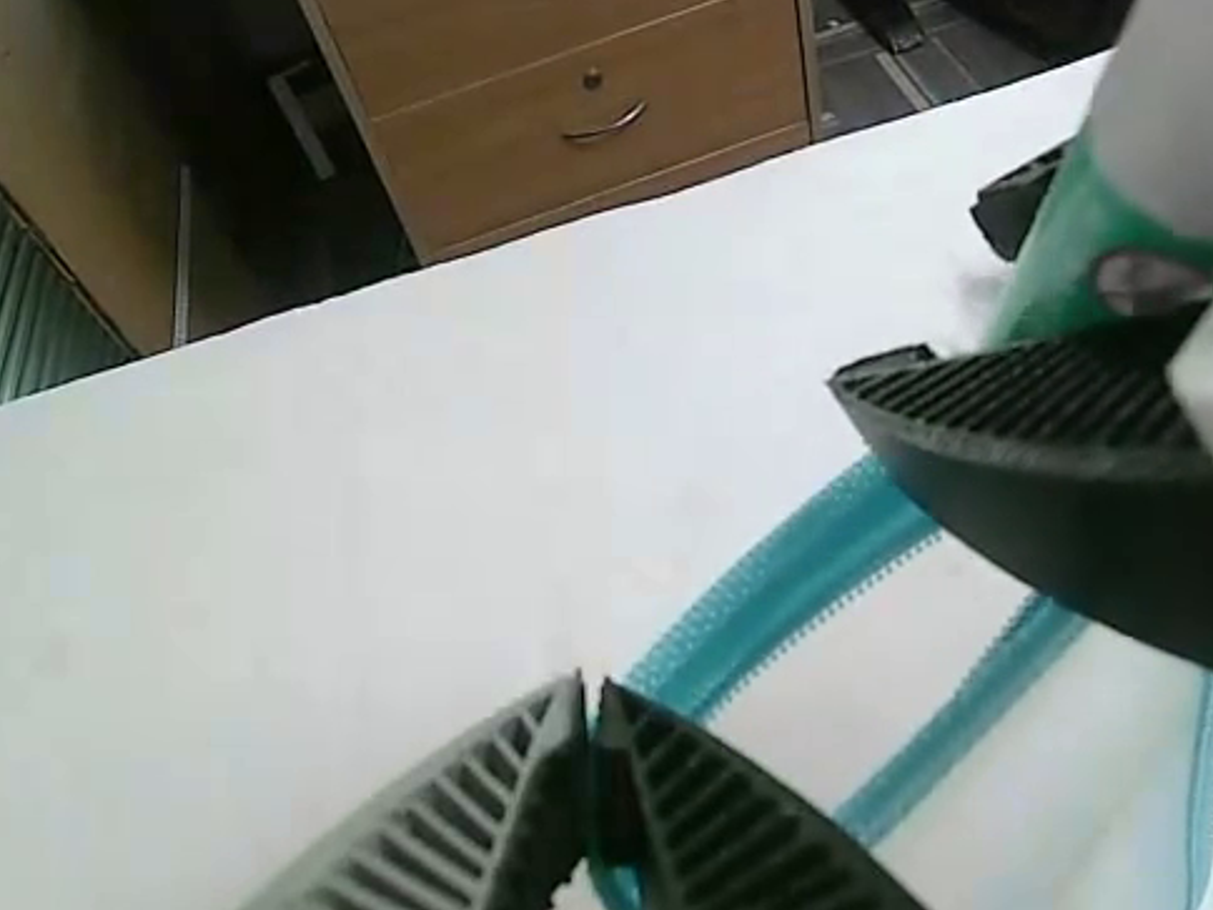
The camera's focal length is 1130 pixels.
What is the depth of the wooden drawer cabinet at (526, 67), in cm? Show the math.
Physical size ~ 68.4 cm
Opposite edges: (332, 67), (808, 67)
Apparent size = 808 - 332 = 476 px
Depth = focal length * physical size / apparent size = 1130 * 68.4 / 476 = 162.4 cm
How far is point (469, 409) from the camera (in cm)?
57.0
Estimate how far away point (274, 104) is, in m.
2.527
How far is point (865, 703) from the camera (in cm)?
41.5
